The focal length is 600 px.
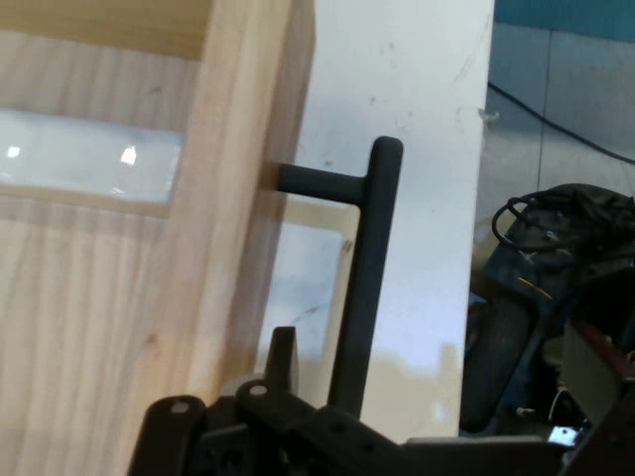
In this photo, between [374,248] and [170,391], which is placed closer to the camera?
[170,391]

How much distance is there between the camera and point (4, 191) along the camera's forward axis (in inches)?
12.22

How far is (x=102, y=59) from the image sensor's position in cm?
34.1

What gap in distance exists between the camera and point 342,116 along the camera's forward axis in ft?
1.189

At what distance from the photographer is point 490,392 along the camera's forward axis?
2.337 feet

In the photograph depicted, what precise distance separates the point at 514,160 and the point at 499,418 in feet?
1.436

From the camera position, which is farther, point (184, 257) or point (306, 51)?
point (306, 51)

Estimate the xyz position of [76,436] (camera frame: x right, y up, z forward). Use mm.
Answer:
(-123, -102, 310)

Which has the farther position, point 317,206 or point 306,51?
point 317,206

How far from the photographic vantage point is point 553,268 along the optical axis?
2.412 feet

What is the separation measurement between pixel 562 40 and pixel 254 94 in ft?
3.069

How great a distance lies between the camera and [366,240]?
0.273 meters

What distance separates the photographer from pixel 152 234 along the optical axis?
1.071ft

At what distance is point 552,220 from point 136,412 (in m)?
0.642

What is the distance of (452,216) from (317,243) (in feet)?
0.264

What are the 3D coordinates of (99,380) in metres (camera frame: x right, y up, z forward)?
(-0.113, -0.074, 0.314)

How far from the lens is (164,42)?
0.329m
